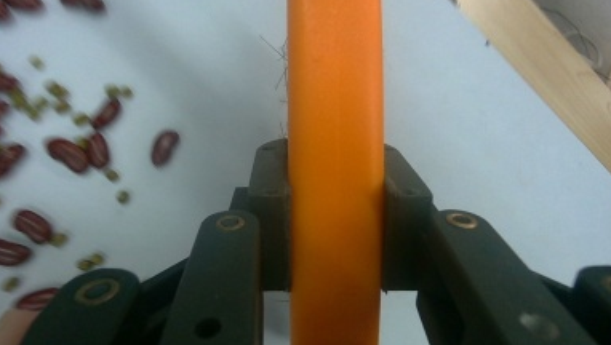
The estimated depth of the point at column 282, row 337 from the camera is 155 mm.
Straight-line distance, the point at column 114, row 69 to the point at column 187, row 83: 31 mm.
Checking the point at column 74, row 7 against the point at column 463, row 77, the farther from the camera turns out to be the point at column 463, row 77.
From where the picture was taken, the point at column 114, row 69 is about 147 mm away.
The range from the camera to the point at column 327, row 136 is 73 mm.
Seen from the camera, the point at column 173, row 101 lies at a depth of 154 mm.
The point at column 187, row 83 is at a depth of 158 mm.
